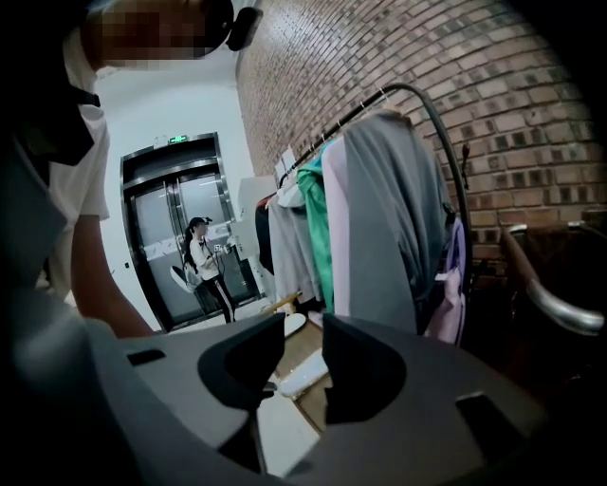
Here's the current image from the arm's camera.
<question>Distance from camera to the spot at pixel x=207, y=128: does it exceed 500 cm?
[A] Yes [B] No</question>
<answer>B</answer>
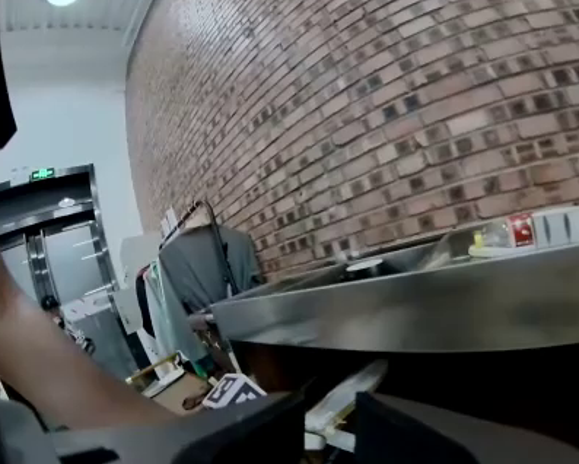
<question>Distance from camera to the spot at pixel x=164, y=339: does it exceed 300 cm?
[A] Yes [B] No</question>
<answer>B</answer>
